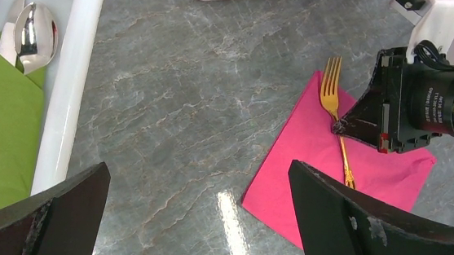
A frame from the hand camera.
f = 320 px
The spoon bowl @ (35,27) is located 9.9 in from the end effector's fingertips.
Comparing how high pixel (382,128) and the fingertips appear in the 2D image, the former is higher.
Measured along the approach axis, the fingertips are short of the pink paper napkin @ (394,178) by 5.2 in.
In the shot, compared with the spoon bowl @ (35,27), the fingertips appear lower.
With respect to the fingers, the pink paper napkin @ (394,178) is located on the right.
